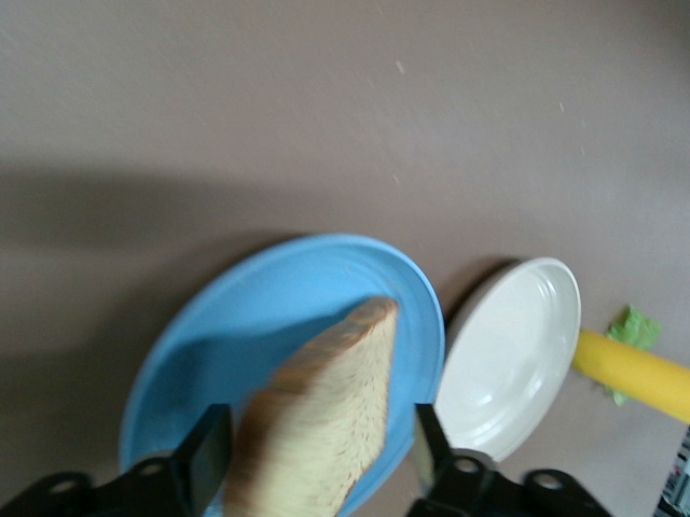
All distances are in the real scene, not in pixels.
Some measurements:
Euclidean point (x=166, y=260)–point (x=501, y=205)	245 mm
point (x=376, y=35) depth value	220 mm
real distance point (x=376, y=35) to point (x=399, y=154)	66 mm
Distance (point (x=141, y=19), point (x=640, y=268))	592 mm
